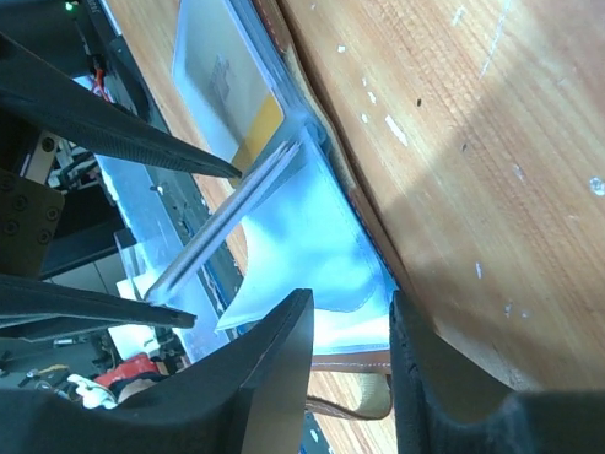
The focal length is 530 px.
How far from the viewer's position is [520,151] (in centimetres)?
9.1

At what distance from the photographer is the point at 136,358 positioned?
42.89 inches

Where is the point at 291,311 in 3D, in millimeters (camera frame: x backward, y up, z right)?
(-124, -20, -2)

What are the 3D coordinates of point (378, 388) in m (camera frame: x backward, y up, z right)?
(-0.192, -0.060, 0.028)

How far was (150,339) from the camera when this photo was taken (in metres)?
1.047

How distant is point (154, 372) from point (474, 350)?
1.064 meters

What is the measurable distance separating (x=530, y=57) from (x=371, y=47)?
4.7 cm

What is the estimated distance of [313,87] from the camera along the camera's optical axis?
15.4 centimetres

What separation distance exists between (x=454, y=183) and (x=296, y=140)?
0.056 meters

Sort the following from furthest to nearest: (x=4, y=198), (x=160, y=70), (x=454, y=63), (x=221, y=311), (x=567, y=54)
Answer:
(x=221, y=311)
(x=160, y=70)
(x=4, y=198)
(x=454, y=63)
(x=567, y=54)

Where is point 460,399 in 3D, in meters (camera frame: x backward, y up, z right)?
(-0.071, -0.024, 0.022)

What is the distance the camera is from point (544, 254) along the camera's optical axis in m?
0.095

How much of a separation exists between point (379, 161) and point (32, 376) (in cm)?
106.2

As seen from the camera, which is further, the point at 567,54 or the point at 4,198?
the point at 4,198

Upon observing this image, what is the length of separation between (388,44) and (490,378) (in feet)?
0.243

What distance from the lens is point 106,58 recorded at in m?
0.399

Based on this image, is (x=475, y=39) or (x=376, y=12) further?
(x=376, y=12)

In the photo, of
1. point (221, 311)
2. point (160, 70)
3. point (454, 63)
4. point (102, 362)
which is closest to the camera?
point (454, 63)

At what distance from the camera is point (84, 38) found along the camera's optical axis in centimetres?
40.1

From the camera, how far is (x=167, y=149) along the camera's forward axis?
0.615ft

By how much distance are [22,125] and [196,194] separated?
141 mm

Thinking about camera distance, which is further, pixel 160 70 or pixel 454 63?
pixel 160 70

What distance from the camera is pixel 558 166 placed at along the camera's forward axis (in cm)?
8.5
